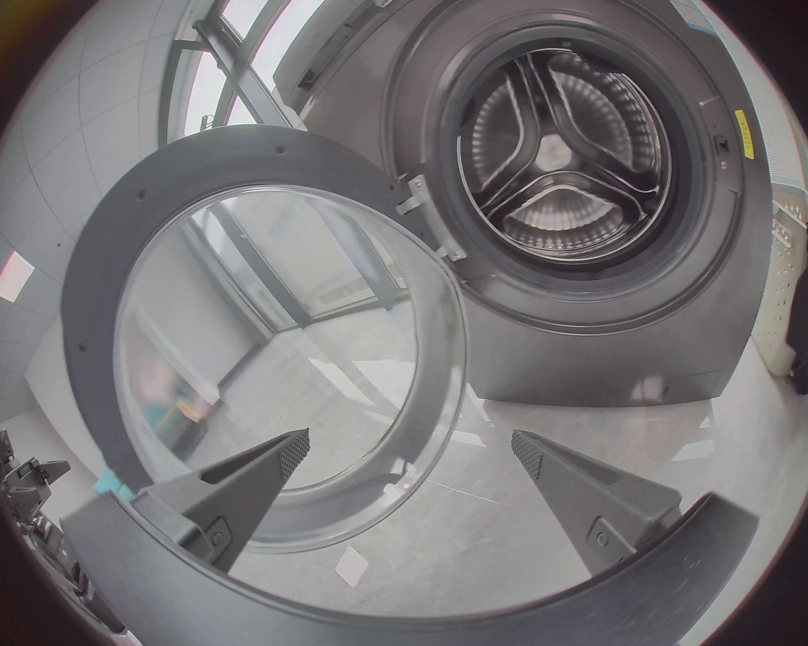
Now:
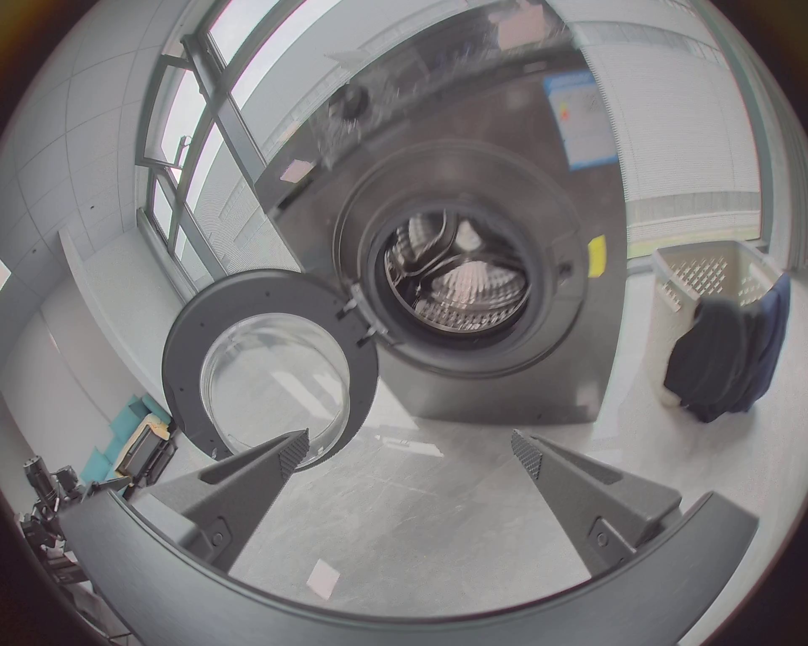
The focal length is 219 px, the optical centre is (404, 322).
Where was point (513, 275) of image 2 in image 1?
[612, 206]
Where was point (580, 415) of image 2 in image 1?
[706, 386]
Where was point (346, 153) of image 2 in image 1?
out of view
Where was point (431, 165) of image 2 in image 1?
out of view
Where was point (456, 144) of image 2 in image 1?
out of view
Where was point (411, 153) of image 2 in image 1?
out of view
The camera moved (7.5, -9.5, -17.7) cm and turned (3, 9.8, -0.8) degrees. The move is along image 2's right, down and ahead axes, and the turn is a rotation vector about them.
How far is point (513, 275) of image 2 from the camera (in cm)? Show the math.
Match in image 1: (612, 206)
Lens distortion: too large to triangulate
Depth by eye: about 57.9 cm
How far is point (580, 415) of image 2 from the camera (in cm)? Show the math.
Match in image 1: (706, 386)
Lens distortion: too large to triangulate
Depth by eye: about 43.1 cm
